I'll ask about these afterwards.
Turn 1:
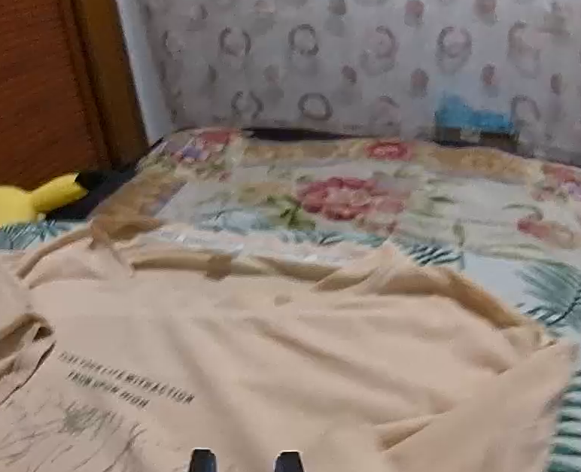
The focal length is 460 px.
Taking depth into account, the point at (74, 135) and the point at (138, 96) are 1.1 m apart.
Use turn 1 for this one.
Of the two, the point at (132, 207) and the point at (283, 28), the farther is the point at (283, 28).
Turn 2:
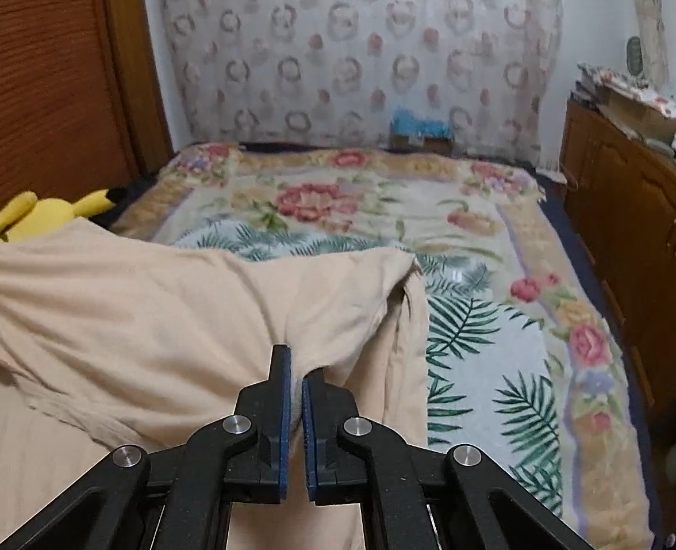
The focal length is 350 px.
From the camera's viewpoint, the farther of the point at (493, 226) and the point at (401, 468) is the point at (493, 226).
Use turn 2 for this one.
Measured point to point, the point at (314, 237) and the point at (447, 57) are 1.4 m apart.
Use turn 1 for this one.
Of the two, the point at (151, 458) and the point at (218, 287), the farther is the point at (218, 287).
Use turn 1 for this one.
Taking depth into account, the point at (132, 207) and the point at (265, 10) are 1.3 m apart.
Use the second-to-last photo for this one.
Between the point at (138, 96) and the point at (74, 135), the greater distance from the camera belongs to the point at (138, 96).
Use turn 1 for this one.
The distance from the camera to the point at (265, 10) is 1.9 m.
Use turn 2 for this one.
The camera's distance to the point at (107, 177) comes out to 1.1 m.
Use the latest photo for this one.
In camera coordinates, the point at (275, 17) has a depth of 1.5 m.
